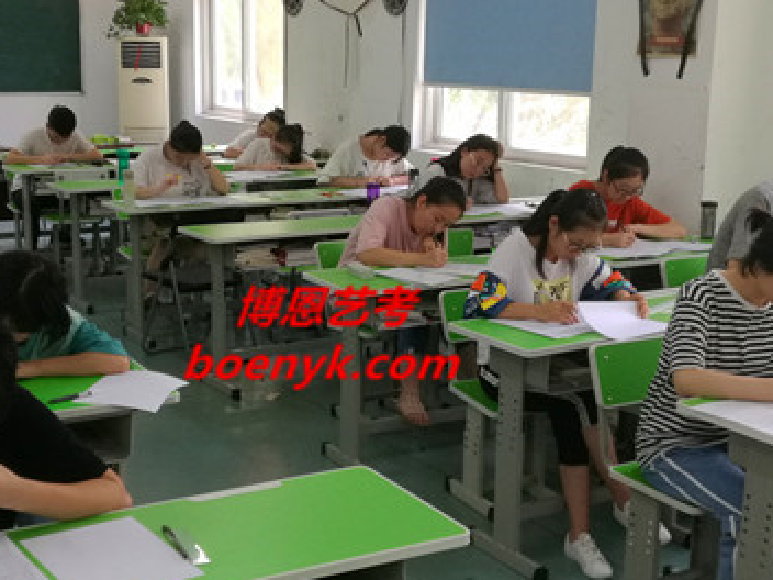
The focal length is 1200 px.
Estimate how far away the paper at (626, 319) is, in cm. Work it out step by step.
Endpoints: (580, 322), (666, 322)
Actual span ≈ 26.8 cm
Apparent span = 666 - 580 = 86 px
Depth = focal length * actual span / apparent span = 1200 * 26.8 / 86 = 374.0 cm
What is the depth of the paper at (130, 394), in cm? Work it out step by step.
Endpoints: (72, 402), (187, 384)
Actual span ≈ 29.0 cm
Apparent span = sqrt((187 - 72)^2 + (402 - 384)^2) = 116 px
Depth = focal length * actual span / apparent span = 1200 * 29.0 / 116 = 300.0 cm
